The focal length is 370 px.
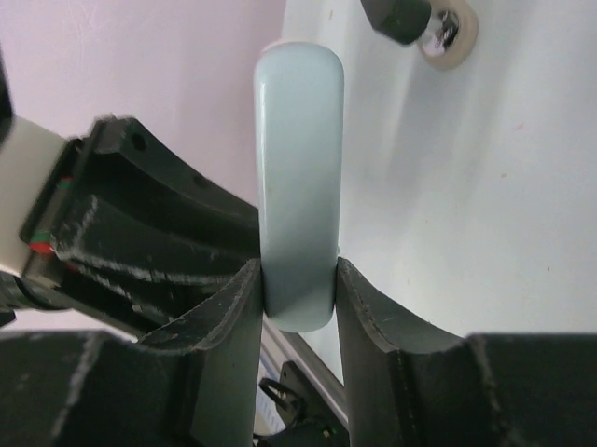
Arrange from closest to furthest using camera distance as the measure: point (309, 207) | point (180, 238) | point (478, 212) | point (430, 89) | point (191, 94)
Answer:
point (309, 207) → point (180, 238) → point (478, 212) → point (430, 89) → point (191, 94)

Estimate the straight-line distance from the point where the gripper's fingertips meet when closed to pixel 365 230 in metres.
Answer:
0.17

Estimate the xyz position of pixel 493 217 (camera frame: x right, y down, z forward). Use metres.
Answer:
(0.111, -0.005, 0.210)

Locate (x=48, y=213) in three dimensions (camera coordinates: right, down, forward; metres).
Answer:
(-0.092, -0.004, 0.131)

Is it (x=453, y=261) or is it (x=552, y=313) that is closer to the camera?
(x=552, y=313)

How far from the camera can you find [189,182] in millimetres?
173

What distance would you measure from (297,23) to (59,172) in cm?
35.1

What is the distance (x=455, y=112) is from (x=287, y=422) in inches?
13.13

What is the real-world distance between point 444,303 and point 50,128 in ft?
1.42

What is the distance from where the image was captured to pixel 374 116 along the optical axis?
0.30 m

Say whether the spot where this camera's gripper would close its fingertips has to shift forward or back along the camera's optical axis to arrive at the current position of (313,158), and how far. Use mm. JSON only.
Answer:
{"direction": "back", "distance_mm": 39}

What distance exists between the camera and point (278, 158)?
11.0 cm

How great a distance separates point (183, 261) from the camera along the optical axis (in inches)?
6.03

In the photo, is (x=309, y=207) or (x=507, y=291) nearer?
(x=309, y=207)

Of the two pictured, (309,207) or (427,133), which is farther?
(427,133)

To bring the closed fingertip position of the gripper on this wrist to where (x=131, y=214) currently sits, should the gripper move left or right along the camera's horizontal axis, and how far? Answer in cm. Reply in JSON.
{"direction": "left", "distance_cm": 7.3}

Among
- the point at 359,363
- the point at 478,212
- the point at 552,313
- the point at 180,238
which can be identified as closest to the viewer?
the point at 359,363

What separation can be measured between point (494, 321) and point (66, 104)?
456 millimetres

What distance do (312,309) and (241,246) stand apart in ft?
0.17

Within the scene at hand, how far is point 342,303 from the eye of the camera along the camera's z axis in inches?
4.81

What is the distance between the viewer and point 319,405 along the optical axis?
351mm

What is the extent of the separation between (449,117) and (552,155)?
0.233ft

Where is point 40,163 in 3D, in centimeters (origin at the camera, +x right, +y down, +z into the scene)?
(-10.0, -2.4, 13.8)

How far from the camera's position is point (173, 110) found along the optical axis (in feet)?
1.47

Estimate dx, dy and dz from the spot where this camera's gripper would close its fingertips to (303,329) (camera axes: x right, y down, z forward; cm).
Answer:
(0.2, 2.3, -1.0)

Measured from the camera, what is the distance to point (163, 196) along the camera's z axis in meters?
0.16

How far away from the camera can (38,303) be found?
0.548ft
